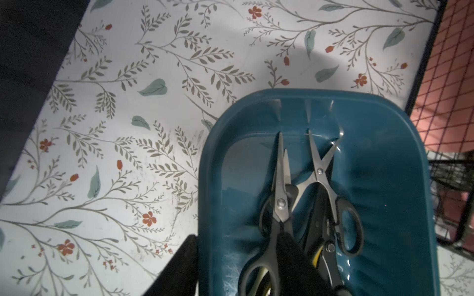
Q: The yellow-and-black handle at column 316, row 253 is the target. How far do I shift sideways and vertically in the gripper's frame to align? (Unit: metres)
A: 0.067 m to the right; 0.050 m down
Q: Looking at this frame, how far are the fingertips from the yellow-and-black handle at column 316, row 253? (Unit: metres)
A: around 0.087 m
